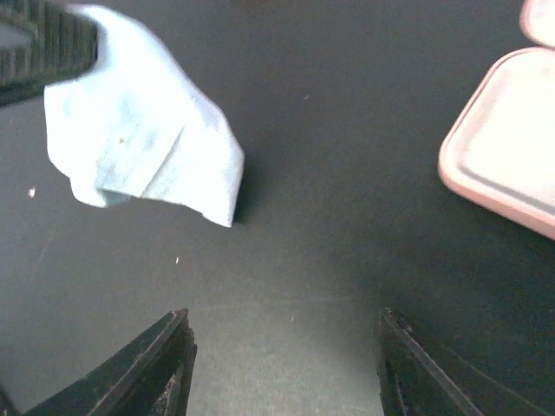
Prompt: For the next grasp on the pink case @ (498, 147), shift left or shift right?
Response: Right, that's it.

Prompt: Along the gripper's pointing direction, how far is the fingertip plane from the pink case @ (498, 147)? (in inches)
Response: Something like 3.0 in.

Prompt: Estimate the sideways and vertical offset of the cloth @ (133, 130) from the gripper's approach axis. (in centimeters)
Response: It's 5.4 cm left and 4.4 cm up in the gripper's frame.

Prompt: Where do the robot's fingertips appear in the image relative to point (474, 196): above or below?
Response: In the image, the robot's fingertips are below point (474, 196).

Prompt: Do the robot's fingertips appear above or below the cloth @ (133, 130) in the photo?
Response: The robot's fingertips appear below the cloth @ (133, 130) in the photo.

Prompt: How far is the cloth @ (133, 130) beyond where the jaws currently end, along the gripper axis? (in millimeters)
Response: Close to 50 mm.

